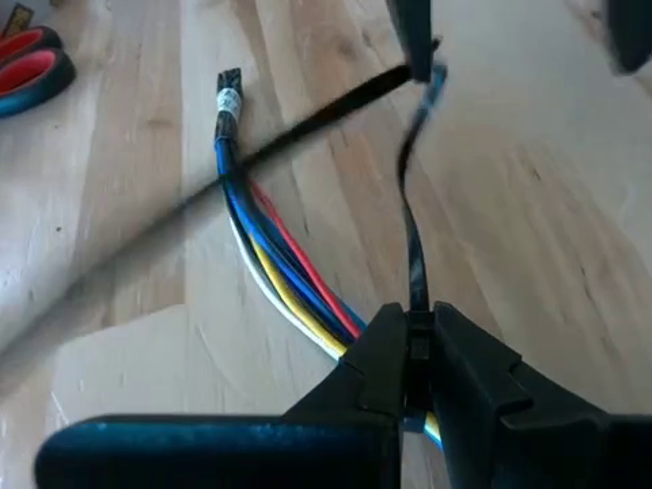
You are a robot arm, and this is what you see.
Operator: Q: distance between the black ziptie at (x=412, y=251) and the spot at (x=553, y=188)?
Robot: I'd say 4.9cm.
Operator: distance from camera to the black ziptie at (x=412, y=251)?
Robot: 13.2cm or so.
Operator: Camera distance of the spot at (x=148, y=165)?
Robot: I'd estimate 18.9cm.
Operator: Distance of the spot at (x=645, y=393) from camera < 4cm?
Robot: No
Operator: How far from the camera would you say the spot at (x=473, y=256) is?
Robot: Depth: 12.5cm.
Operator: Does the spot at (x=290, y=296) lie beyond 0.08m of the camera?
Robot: Yes
